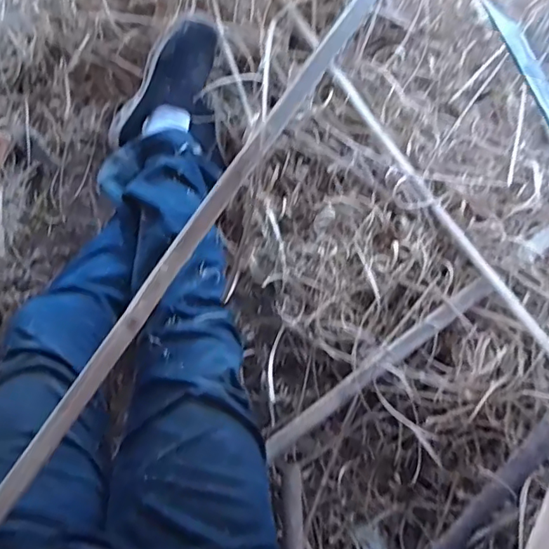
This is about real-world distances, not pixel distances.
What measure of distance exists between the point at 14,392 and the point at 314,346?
16.33 inches

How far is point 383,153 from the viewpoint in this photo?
0.797m

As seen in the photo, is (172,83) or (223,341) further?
(172,83)

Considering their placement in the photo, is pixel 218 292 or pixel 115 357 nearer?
pixel 115 357

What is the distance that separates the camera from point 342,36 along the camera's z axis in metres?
0.556

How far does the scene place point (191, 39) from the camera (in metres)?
0.773

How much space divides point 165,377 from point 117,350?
0.096 metres

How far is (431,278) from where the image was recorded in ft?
2.495

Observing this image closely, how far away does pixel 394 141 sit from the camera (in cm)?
80.7

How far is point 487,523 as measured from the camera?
721 millimetres

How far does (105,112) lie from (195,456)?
0.650 meters

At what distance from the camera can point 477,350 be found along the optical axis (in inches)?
29.14

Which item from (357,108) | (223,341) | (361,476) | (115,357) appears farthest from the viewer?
(357,108)

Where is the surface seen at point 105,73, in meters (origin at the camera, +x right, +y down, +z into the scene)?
(-0.325, -0.389, 0.915)

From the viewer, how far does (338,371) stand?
2.525 feet

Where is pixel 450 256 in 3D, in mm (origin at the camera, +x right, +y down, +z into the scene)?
(245, -30, 768)

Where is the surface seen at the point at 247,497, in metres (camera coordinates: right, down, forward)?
(-0.030, 0.224, 0.533)

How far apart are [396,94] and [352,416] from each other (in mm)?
494

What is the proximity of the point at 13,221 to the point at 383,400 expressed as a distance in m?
0.627

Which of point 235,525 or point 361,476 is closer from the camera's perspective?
point 235,525

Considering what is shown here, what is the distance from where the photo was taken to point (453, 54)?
33.68 inches

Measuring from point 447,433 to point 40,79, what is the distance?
0.886 m

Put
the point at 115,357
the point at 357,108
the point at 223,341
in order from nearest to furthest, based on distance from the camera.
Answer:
the point at 115,357 < the point at 223,341 < the point at 357,108
